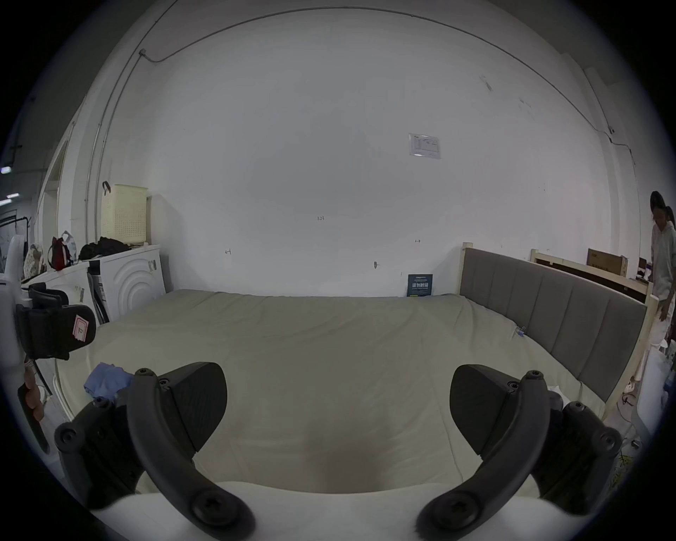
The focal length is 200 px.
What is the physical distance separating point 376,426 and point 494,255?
3.174 ft

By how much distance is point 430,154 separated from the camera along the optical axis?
1.075m

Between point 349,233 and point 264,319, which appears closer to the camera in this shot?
point 264,319

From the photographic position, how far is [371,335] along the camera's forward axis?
2.390ft

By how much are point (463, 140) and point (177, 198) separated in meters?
2.156

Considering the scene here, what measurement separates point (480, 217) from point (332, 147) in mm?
1106

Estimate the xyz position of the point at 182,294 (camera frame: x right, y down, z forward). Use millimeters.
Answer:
(-1051, 161, 1073)

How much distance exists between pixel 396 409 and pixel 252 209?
1274 mm

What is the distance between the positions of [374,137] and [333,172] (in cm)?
35.1

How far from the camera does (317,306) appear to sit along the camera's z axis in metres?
1.017

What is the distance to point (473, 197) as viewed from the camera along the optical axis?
1.121 meters

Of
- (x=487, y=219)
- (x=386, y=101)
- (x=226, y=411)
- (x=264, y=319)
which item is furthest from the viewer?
(x=487, y=219)

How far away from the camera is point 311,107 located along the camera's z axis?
40.30 inches

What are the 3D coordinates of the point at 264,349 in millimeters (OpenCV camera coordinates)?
(-252, 269, 622)

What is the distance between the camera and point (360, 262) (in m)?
1.236

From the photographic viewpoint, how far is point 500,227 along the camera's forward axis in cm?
115.4

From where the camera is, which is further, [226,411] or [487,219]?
[487,219]

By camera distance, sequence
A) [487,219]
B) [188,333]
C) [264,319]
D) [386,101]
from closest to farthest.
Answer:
[188,333] → [264,319] → [386,101] → [487,219]

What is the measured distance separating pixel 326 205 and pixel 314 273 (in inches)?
16.90

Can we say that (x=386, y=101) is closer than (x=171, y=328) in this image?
No

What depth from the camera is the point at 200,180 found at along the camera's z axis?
1.128 metres

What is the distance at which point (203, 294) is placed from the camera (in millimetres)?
1112

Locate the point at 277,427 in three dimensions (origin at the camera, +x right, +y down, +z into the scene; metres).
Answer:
(-0.132, 0.341, 0.335)
